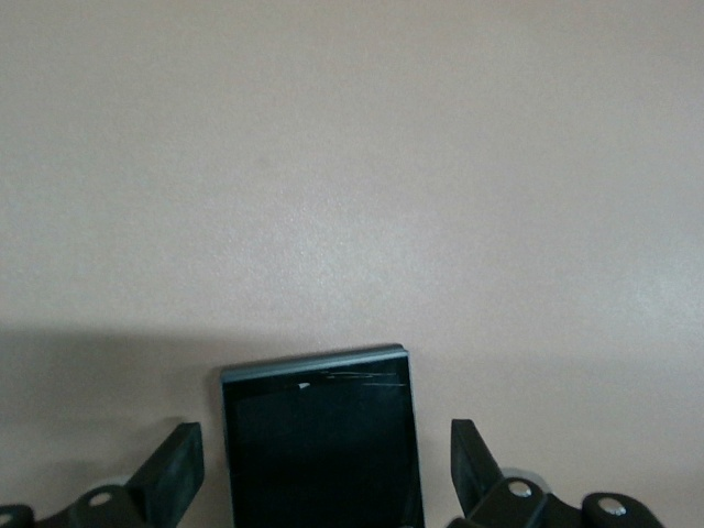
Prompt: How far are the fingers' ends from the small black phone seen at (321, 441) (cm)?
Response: about 0.5 centimeters

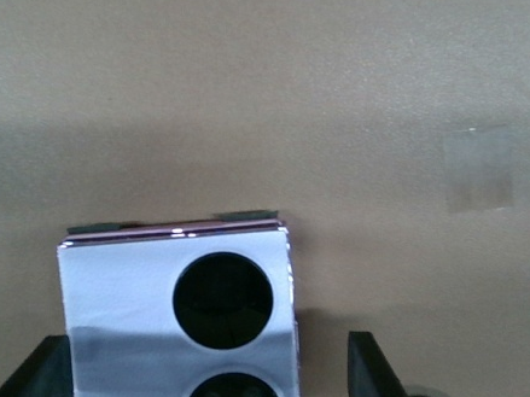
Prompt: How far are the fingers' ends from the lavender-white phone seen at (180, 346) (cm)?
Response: about 1.6 centimeters

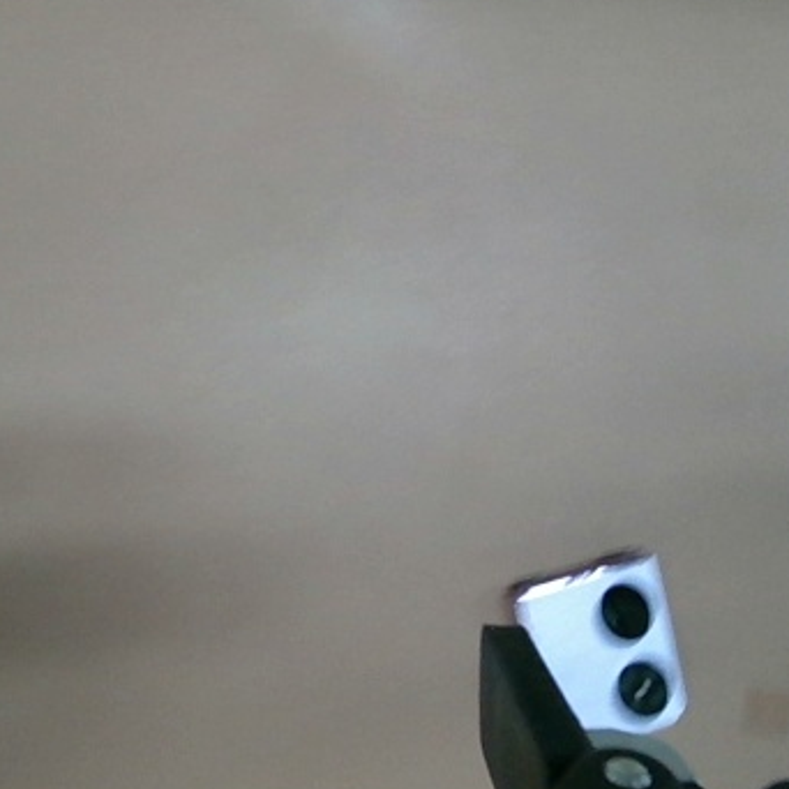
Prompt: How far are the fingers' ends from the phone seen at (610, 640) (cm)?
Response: about 35.2 centimeters

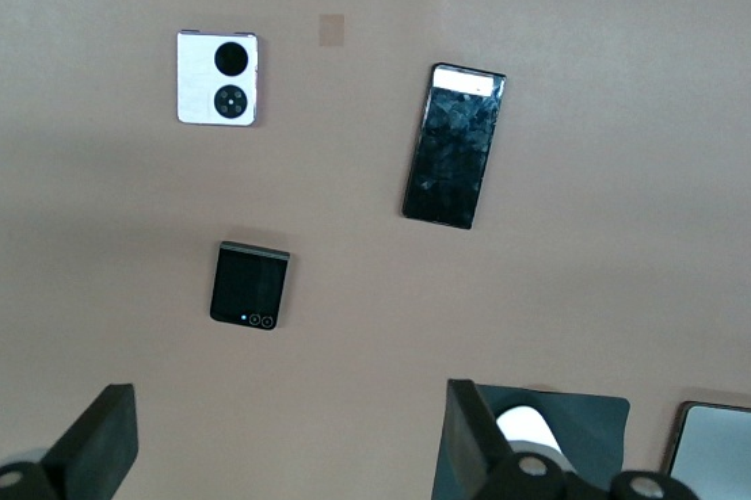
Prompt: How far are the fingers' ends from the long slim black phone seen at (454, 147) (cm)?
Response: about 40.0 centimeters

